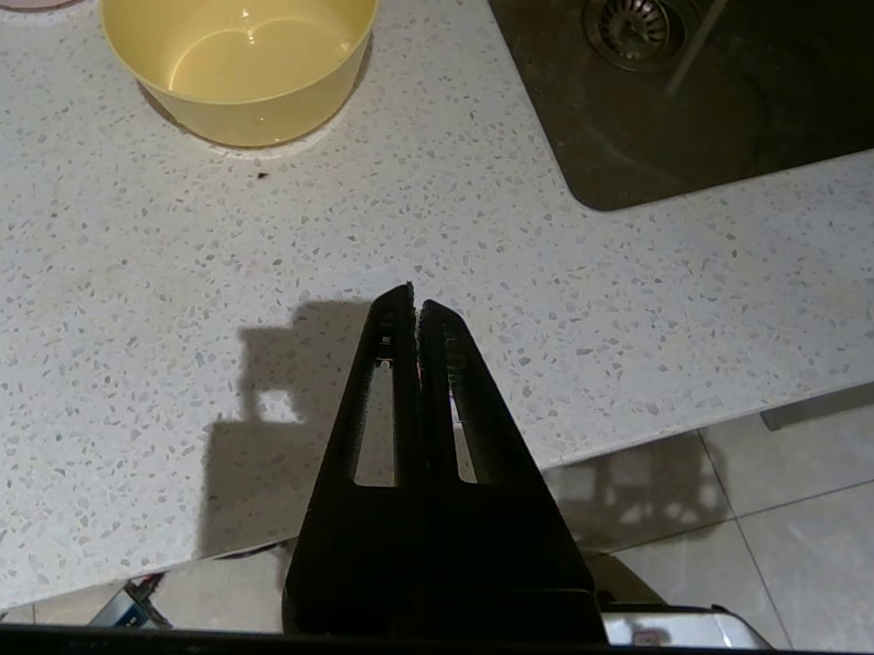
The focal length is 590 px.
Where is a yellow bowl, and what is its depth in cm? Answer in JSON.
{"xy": [239, 65], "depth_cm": 29.5}
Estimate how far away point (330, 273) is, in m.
0.260
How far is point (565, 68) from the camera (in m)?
0.288
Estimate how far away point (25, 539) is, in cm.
23.0
